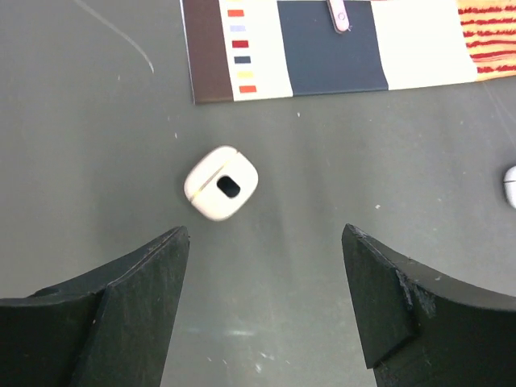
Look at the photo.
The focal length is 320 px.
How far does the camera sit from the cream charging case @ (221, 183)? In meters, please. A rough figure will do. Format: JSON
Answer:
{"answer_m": 0.23}
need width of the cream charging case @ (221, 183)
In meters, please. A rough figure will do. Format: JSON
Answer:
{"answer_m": 0.05}
